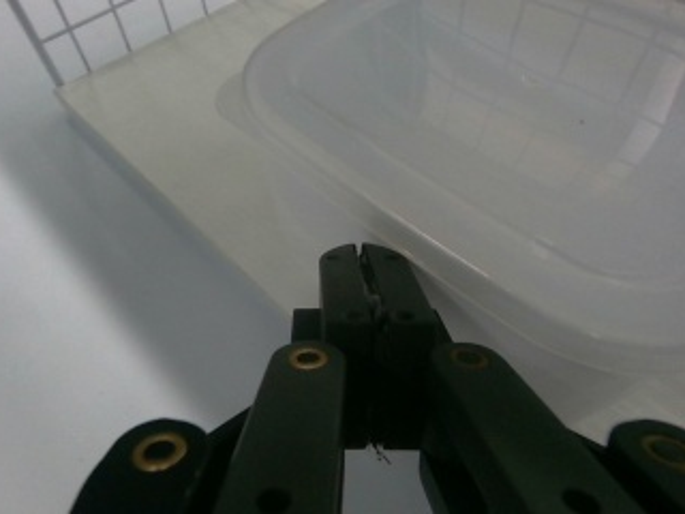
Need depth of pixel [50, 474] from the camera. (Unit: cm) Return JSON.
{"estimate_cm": 13.8}

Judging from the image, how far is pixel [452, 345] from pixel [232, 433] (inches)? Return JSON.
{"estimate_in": 1.4}

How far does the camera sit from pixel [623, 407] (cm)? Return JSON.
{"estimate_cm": 13.2}

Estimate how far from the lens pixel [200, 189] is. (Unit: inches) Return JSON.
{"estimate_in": 7.2}

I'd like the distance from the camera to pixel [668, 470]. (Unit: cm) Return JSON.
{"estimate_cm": 5.6}

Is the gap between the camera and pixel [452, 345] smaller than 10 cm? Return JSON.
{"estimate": true}

